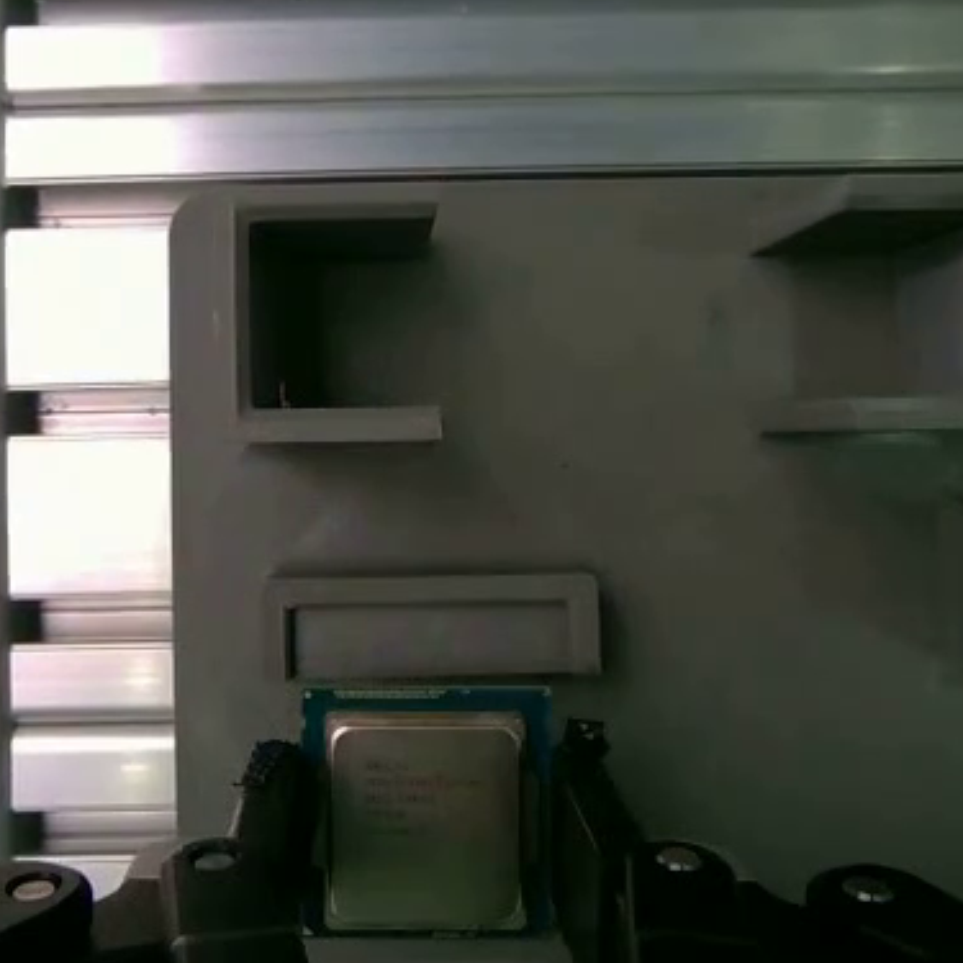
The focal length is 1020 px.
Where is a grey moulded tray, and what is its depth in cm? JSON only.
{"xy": [923, 286], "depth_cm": 17.6}
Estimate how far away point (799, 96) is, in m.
0.20
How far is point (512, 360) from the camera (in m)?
0.19
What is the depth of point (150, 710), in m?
0.20
